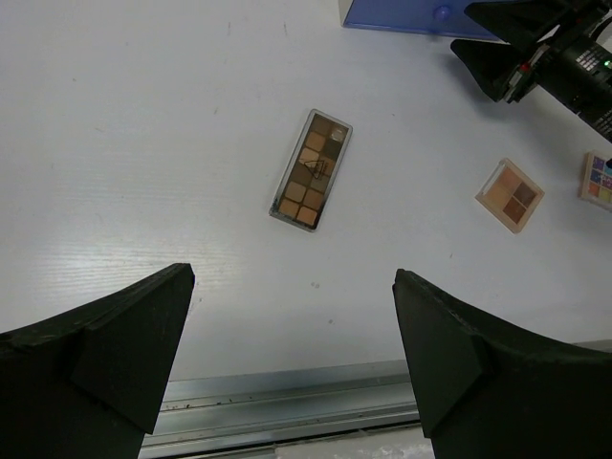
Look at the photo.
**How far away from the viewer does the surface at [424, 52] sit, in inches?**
Around 18.3 inches.

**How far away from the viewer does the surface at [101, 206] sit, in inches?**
Around 14.1 inches.

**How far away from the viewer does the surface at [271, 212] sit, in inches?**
Around 15.2 inches.

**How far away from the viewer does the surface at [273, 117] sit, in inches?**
Around 16.1 inches.

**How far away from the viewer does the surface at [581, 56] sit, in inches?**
Around 14.0 inches.

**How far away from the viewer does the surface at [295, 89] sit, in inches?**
Around 16.5 inches.

